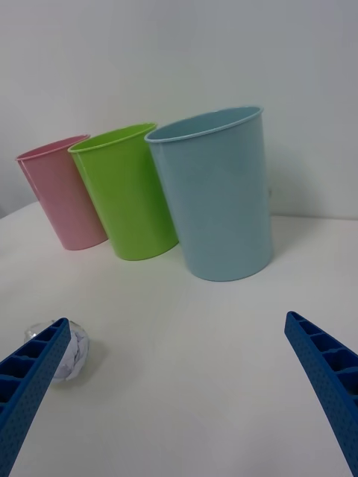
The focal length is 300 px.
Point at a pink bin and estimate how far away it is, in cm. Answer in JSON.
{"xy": [56, 181], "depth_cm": 58.8}
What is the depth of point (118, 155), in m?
0.46
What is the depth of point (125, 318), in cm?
43.4
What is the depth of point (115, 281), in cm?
52.6
